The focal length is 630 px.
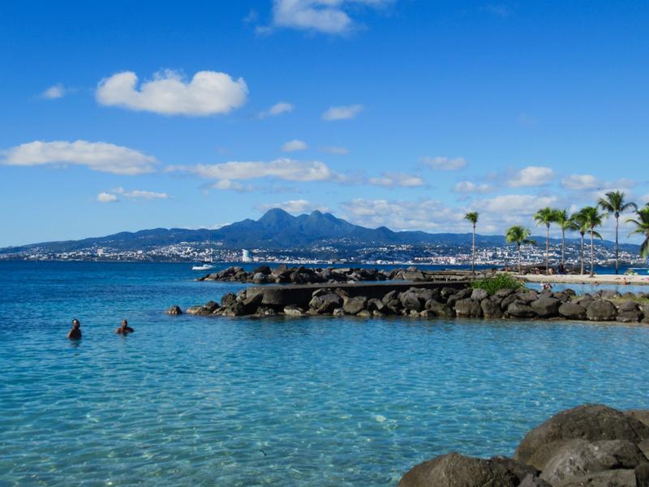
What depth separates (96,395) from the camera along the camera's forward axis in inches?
603

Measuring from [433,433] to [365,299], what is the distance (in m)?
25.1

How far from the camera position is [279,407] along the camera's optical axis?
46.7 ft

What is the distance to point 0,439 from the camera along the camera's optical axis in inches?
467

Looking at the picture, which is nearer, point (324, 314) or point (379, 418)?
point (379, 418)

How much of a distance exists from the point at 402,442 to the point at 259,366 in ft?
27.7

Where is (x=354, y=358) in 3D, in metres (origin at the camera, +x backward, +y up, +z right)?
(-21.08, -3.83, 0.99)

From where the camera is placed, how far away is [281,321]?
33500mm

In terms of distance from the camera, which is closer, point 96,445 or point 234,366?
point 96,445

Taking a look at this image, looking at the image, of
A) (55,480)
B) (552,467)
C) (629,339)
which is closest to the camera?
(552,467)

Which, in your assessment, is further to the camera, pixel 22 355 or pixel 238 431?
pixel 22 355

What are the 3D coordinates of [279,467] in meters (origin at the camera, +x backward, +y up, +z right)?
(-10.48, -3.72, -0.75)

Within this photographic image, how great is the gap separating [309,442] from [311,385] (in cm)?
477

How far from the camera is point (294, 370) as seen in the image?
61.6 ft

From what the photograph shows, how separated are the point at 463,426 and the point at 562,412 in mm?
3036

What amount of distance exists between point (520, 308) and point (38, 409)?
88.8 feet

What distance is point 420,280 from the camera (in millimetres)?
75125

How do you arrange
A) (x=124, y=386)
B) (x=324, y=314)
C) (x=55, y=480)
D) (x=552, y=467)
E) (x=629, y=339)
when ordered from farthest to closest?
(x=324, y=314) → (x=629, y=339) → (x=124, y=386) → (x=55, y=480) → (x=552, y=467)

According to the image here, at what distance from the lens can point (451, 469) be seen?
26.5 ft

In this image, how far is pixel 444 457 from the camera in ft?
27.8

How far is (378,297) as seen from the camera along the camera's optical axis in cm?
4172

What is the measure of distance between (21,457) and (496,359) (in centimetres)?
1497

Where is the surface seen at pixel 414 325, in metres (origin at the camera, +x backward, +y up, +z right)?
(-31.91, -4.12, 4.53)
